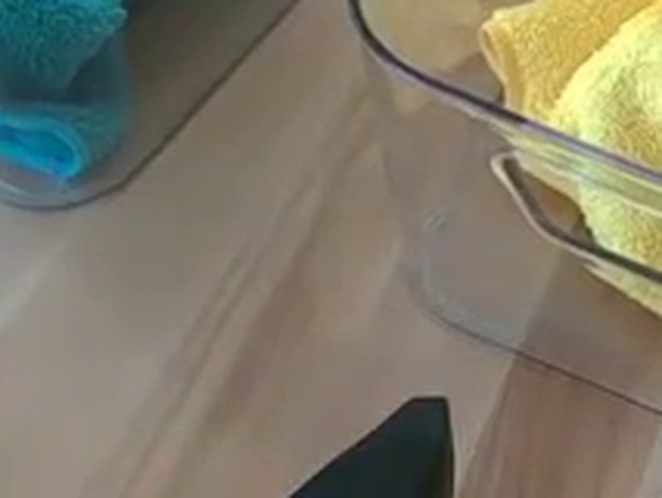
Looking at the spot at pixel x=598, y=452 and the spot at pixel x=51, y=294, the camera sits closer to the spot at pixel x=598, y=452.
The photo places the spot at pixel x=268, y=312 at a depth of 28.8 cm.
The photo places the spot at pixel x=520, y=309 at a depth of 28.2 cm.
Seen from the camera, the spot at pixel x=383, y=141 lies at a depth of 32.0 cm.
